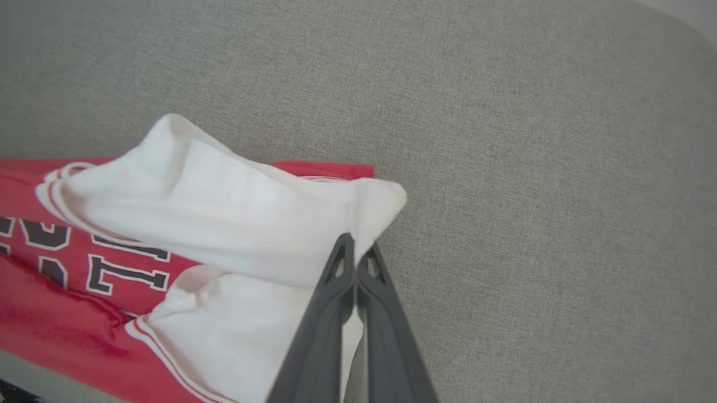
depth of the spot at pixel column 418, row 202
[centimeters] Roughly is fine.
~19 centimeters
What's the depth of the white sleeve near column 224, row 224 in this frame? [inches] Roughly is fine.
~4 inches
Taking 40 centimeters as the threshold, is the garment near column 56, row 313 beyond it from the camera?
no
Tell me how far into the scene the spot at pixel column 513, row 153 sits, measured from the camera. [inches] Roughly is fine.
~8 inches
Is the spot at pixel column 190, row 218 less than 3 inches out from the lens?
no
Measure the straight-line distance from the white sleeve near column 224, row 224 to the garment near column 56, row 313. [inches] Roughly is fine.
~7 inches
